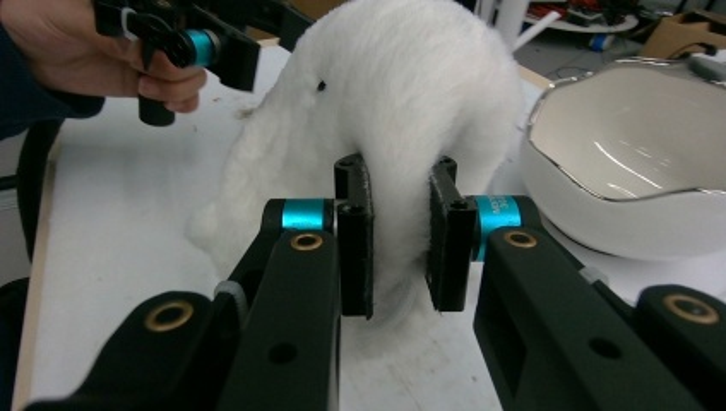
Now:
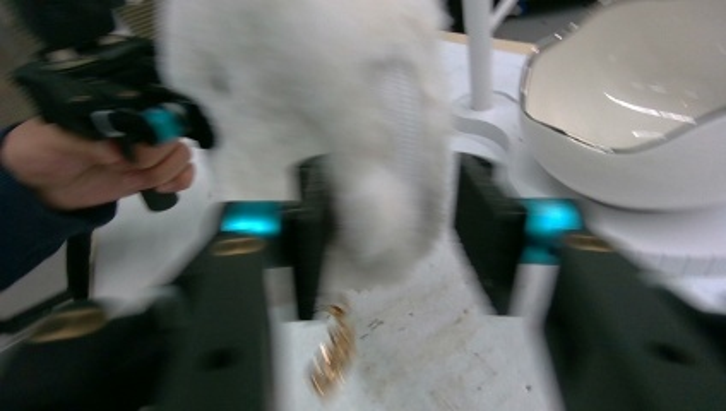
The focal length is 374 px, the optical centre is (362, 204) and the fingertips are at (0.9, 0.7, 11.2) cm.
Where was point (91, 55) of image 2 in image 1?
out of view
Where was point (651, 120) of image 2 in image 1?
[627, 177]
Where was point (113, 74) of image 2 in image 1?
out of view
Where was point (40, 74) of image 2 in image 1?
out of view
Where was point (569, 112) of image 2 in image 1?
[562, 149]
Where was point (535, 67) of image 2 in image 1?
[547, 100]
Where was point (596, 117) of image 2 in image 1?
[583, 160]
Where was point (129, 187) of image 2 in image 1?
[127, 90]
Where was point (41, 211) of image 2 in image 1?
[31, 81]
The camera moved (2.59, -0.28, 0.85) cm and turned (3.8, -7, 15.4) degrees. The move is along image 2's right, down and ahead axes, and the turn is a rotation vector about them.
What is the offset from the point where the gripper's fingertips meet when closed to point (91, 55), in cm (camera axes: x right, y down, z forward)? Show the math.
In image 1: out of view, so can't triangulate
Estimated depth ≈ 21.4 cm
Right of the camera ≈ -15.7 cm
Down from the camera ≈ -8.7 cm
Offset = (right, down, depth) - fingertips = (-15.7, -8.7, 21.4) - (0.9, 0.7, 11.2) = (-16.6, -9.4, 10.2) cm
Would closing now pinch that exact spot? no
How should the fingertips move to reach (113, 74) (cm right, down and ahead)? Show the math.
In image 1: out of view, so can't triangulate
Estimated depth ≈ 21.1 cm
Right of the camera ≈ -14.2 cm
Down from the camera ≈ -7.5 cm
Offset = (right, down, depth) - fingertips = (-14.2, -7.5, 21.1) - (0.9, 0.7, 11.2) = (-15.1, -8.2, 9.9) cm
Would closing now pinch that exact spot? no
